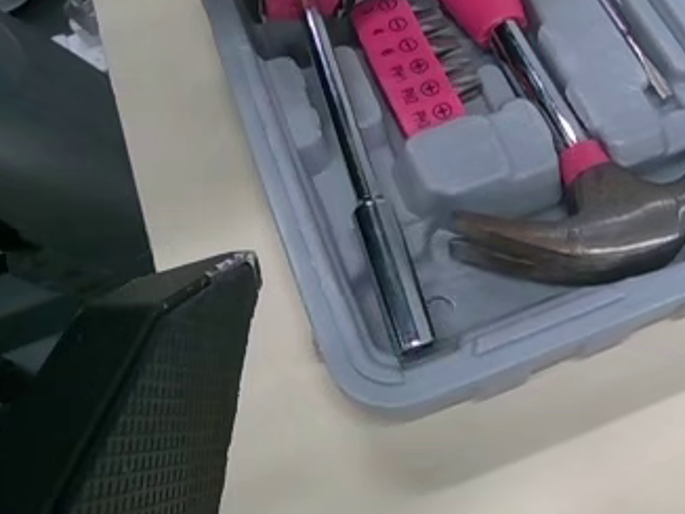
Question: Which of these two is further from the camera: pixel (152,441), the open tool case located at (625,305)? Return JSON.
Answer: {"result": "open tool case located at (625,305)"}

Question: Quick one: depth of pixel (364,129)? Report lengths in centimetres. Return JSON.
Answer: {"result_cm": 20.5}

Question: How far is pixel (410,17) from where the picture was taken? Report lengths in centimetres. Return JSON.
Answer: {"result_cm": 21.9}

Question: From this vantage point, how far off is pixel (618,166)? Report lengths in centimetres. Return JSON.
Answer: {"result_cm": 19.2}

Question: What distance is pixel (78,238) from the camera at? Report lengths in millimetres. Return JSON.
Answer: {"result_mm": 410}

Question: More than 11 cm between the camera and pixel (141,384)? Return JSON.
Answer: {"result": false}

